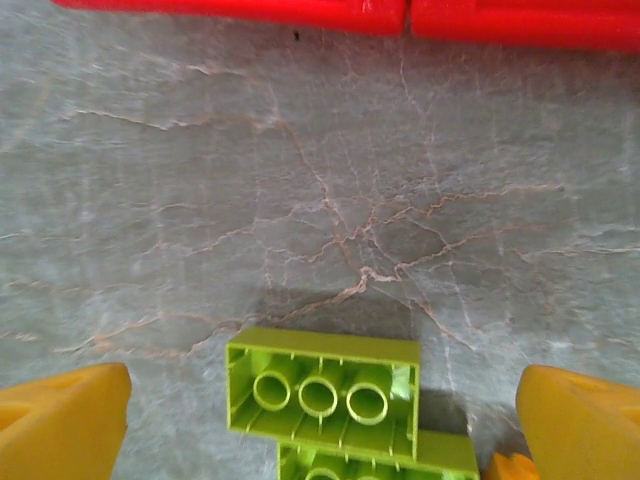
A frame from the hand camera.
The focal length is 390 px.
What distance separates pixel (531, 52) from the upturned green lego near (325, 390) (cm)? That's roughly 13 cm.
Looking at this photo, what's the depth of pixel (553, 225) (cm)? Its depth is about 12 cm.
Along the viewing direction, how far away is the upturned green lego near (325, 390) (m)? Looks like 0.13 m.
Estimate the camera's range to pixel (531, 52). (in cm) Estimated at 12 cm.
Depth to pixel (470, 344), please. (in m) 0.13 m or so.
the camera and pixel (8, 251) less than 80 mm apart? no
